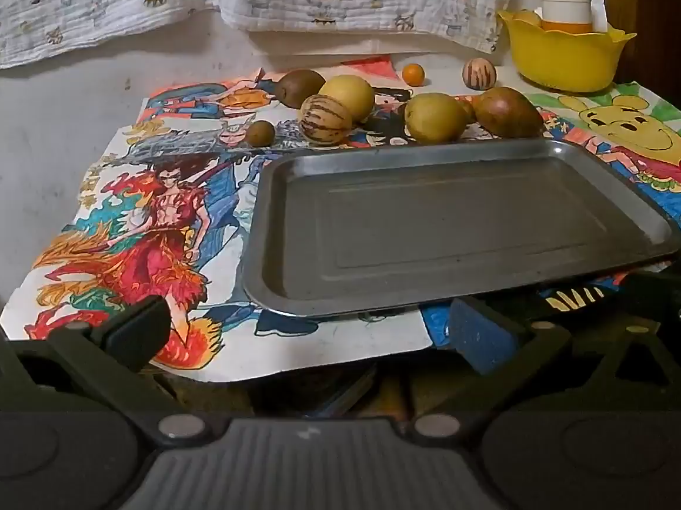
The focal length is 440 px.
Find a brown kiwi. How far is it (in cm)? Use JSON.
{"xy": [297, 84], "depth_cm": 51.6}
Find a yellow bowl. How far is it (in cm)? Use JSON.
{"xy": [558, 60], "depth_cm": 51.4}
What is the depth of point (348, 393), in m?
0.202
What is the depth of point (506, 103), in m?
0.408
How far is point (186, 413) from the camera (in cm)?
6.3
